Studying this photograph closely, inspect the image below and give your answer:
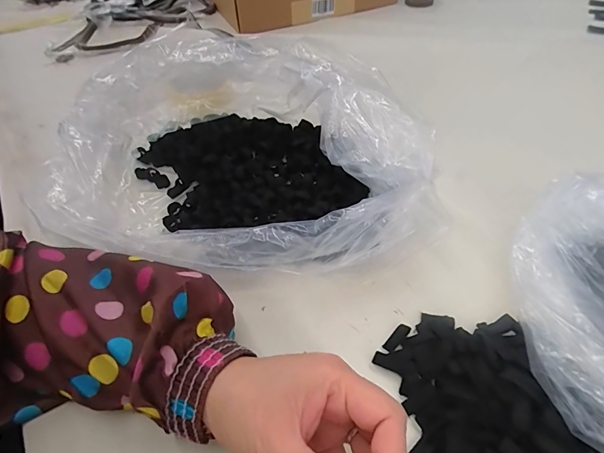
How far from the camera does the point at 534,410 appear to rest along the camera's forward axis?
239 mm

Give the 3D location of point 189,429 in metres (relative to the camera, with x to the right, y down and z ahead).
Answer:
(-0.063, 0.112, 0.204)

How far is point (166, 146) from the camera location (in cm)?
44.5

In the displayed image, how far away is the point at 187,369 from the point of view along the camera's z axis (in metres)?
0.207

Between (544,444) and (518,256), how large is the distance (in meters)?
0.145

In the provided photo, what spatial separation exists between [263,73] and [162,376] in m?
0.332

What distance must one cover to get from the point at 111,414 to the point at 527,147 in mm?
509

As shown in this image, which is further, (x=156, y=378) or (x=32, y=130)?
(x=32, y=130)

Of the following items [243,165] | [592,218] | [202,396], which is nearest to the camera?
[202,396]

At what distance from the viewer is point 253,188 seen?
1.300 feet

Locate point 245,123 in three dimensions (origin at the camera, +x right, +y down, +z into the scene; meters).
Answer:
(-0.071, -0.130, 0.468)

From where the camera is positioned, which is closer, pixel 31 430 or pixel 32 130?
pixel 31 430

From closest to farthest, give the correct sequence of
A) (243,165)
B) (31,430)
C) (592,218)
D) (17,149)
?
(31,430) → (592,218) → (243,165) → (17,149)

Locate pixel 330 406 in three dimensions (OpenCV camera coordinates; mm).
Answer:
(14, 90, 185)

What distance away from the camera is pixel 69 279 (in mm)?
246

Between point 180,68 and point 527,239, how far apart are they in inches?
14.91

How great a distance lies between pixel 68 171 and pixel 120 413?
0.250 meters

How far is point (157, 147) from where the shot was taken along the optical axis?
0.452 meters

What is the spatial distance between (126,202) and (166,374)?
24.5cm

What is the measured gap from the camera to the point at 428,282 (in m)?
0.331

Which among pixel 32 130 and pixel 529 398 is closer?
pixel 529 398

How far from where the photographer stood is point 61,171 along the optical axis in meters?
0.378

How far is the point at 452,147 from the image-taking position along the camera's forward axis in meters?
0.444
